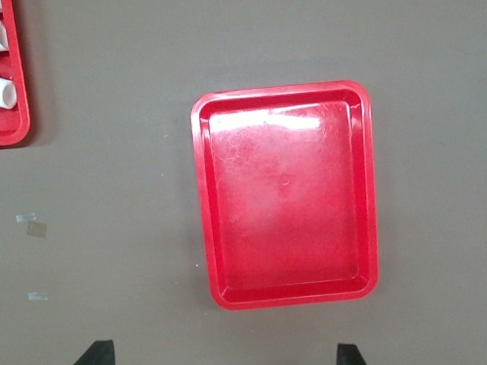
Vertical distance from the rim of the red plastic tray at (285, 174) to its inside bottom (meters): 0.029
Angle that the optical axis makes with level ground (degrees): 86
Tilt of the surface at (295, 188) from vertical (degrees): 90
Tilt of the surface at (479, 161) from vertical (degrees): 90
